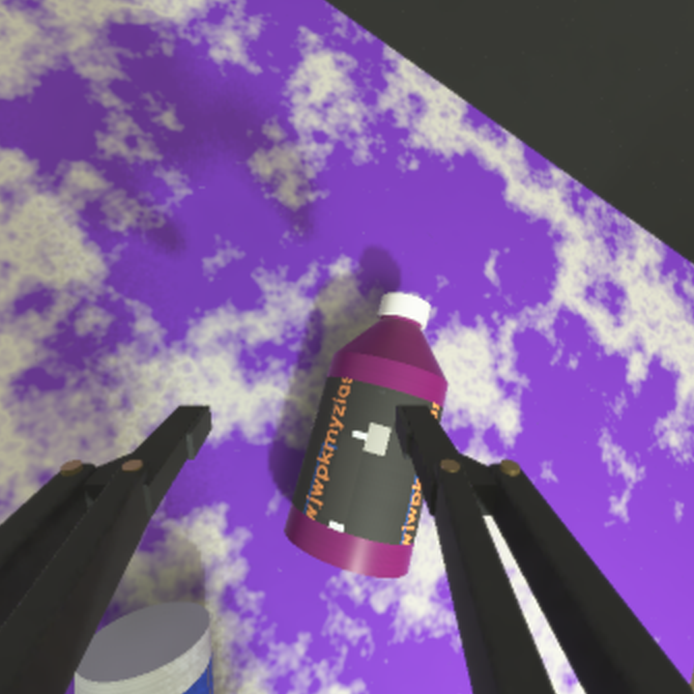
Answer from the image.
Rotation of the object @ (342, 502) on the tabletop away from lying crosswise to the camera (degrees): 74
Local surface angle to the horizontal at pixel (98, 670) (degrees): 89
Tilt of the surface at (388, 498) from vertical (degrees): 85
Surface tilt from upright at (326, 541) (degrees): 54
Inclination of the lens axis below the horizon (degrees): 73
